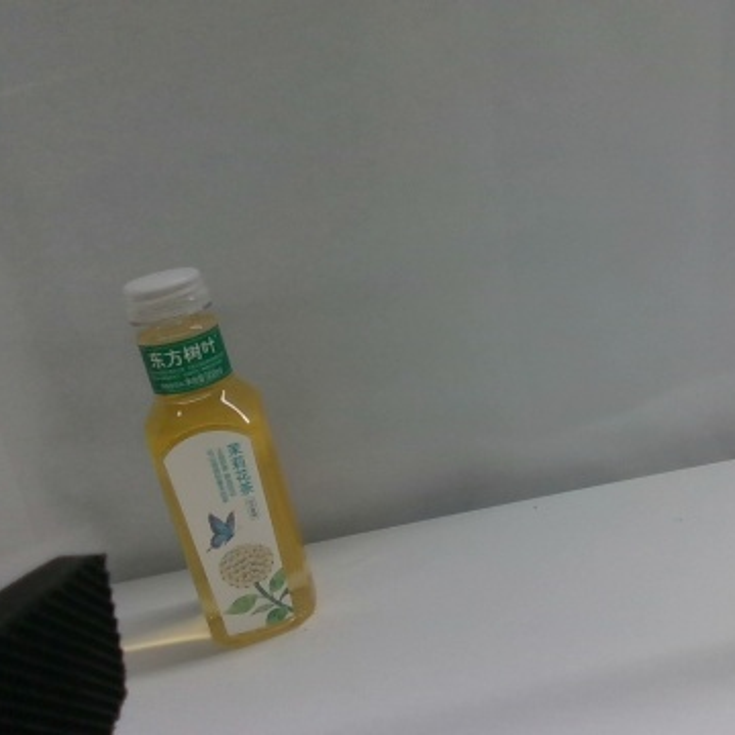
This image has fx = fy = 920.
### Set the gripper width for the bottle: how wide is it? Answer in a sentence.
In reality, the bottle is 0.061 m wide.

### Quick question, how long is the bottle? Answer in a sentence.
Taking its longest dimension, the bottle measures about 0.211 m.

